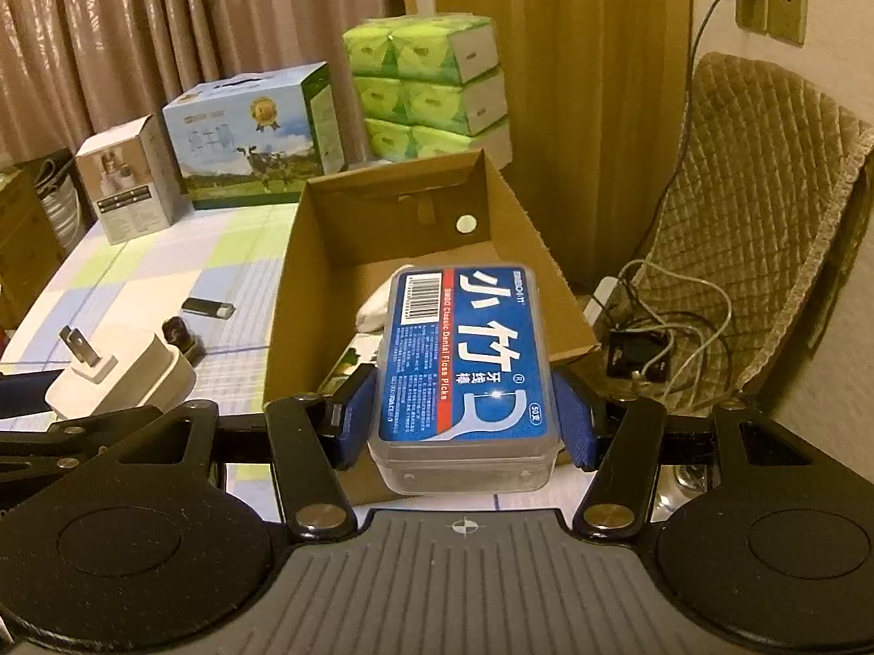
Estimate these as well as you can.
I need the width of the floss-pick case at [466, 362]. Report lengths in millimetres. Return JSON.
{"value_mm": 47}
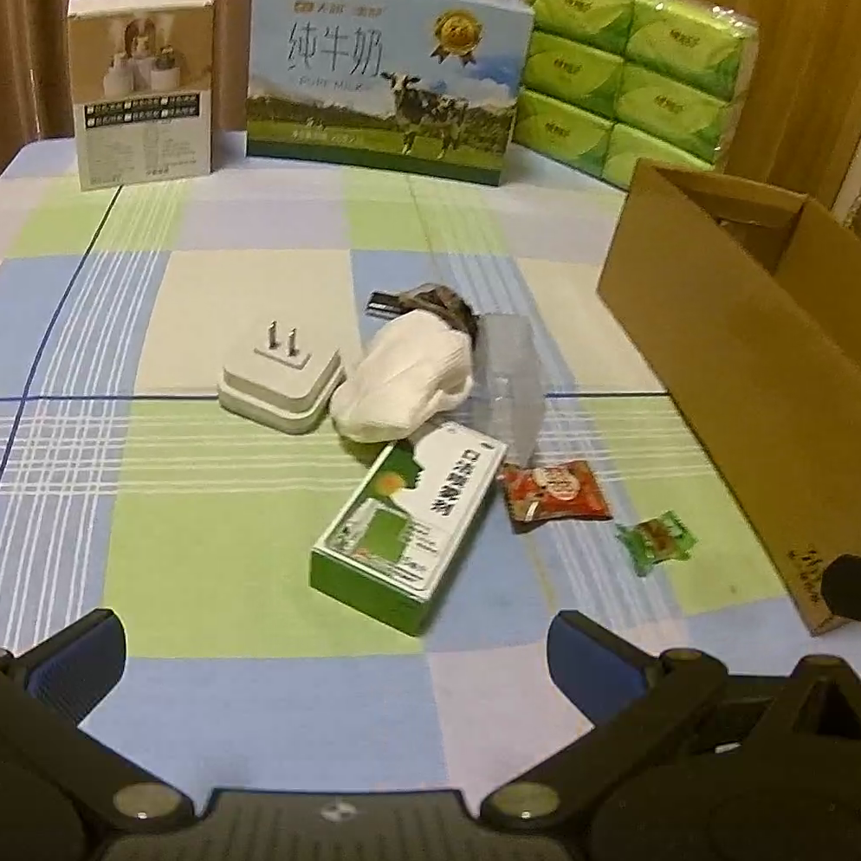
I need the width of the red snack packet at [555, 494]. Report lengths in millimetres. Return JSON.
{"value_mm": 31}
